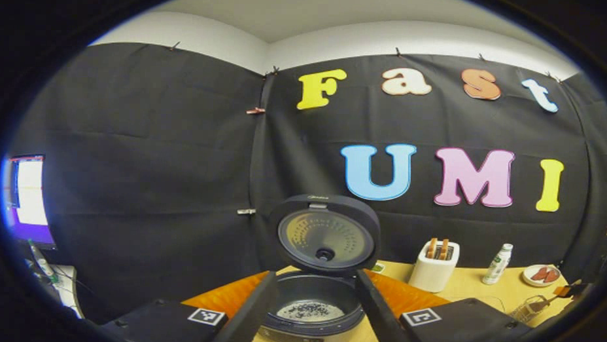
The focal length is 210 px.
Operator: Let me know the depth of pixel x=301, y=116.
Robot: 1122 mm.
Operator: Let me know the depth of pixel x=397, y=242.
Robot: 825 mm.
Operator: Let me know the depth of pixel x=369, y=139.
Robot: 917 mm.
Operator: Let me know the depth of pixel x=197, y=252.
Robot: 898 mm.
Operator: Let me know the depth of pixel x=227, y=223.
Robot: 1064 mm.
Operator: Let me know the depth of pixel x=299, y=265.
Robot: 467 mm.
